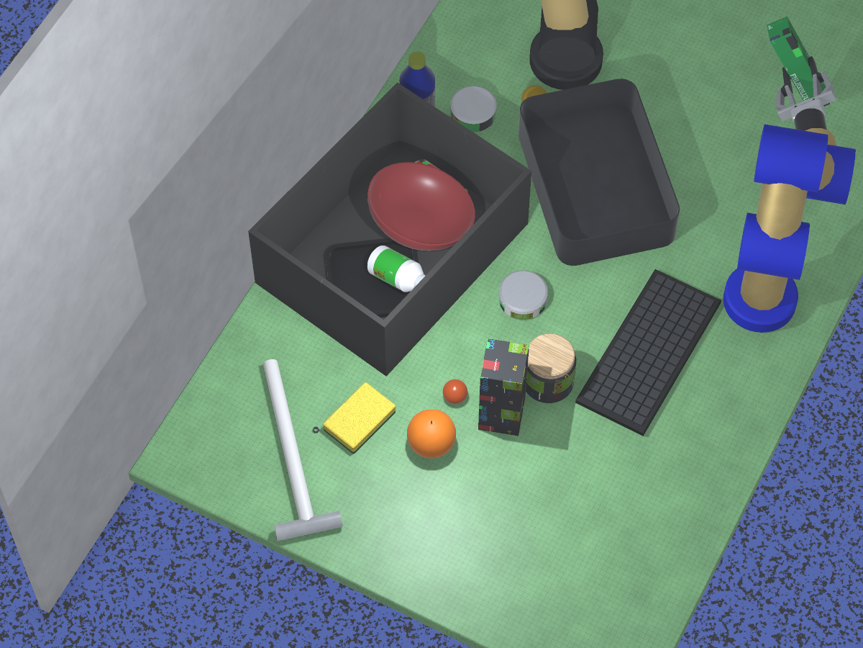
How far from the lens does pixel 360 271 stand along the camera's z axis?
3.942 meters

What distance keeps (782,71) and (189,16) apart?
1072mm

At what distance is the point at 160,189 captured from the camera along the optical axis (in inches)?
166.42

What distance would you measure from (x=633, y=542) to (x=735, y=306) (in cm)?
47.4

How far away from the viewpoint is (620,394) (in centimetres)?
380.6

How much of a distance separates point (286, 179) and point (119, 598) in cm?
97.4

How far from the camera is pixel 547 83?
4.142 meters

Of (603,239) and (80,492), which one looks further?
(80,492)

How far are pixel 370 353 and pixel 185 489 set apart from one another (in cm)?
39.1

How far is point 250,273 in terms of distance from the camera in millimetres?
4915

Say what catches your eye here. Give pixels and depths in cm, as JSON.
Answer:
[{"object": "bowl", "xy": [420, 206], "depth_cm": 391.7}]

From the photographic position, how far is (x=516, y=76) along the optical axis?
4161 mm

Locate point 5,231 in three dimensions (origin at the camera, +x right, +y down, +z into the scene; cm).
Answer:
(-70.4, -15.3, 368.3)

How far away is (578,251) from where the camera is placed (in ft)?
12.843

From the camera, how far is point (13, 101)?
3.512m

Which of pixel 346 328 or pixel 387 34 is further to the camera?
pixel 387 34

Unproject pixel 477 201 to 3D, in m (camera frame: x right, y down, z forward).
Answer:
(0.082, -0.220, 4.018)

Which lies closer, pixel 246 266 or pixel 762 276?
pixel 762 276
